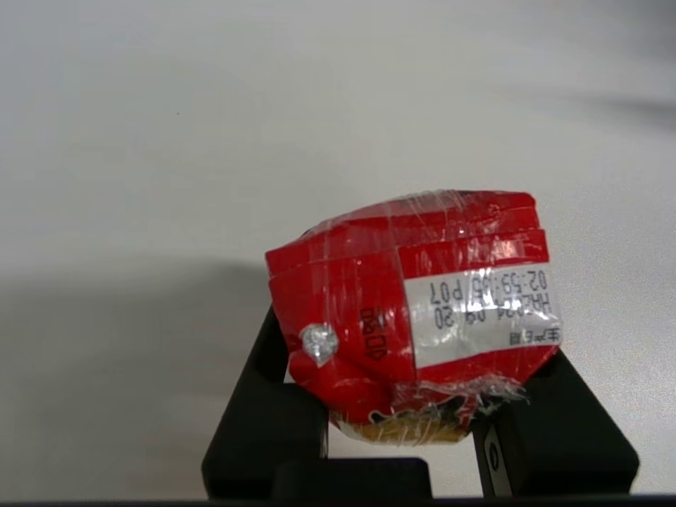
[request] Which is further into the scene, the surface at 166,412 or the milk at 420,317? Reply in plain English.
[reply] Of the pair the surface at 166,412 and the milk at 420,317, the one farther out is the surface at 166,412.
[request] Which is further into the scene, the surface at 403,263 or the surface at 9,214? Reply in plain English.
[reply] Of the pair the surface at 403,263 and the surface at 9,214, the one farther out is the surface at 9,214.
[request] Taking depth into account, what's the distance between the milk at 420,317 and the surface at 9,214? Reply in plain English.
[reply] The milk at 420,317 and the surface at 9,214 are 19.3 cm apart.
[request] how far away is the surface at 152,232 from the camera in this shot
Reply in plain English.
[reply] Looking through the camera, the surface at 152,232 is about 18.8 cm away.
